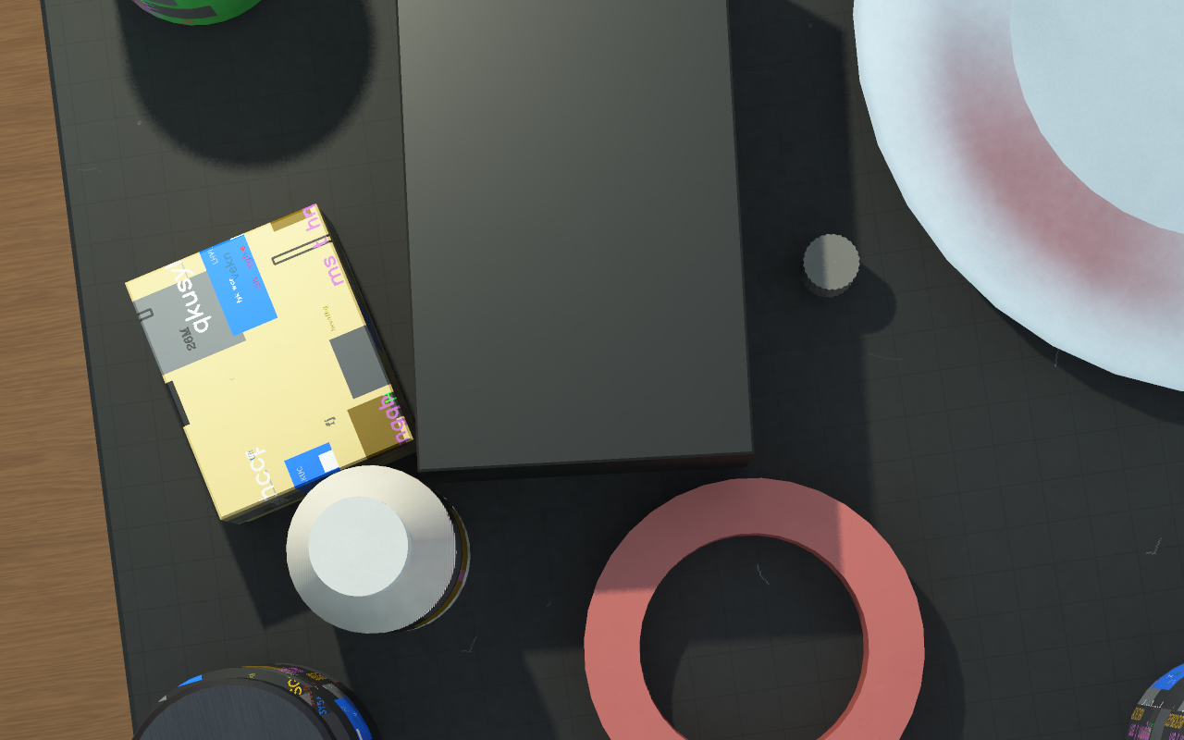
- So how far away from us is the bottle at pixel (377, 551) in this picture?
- The bottle at pixel (377, 551) has a depth from the camera of 86.2 cm.
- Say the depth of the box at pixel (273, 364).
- The camera sees the box at pixel (273, 364) at a depth of 93.7 cm.
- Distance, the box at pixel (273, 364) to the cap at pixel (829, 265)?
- Taking depth into account, the box at pixel (273, 364) and the cap at pixel (829, 265) are 18.8 cm apart.
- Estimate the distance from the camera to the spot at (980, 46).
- Seen from the camera, the spot at (980, 46) lies at a depth of 98.3 cm.
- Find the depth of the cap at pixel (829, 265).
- The distance between the lens and the cap at pixel (829, 265) is 96.2 cm.
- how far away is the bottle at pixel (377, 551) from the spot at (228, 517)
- Going straight from the spot at (228, 517) to the bottle at pixel (377, 551) covers 9.1 cm.
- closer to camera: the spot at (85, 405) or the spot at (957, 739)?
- Of the spot at (85, 405) and the spot at (957, 739), the shallower in depth is the spot at (957, 739).
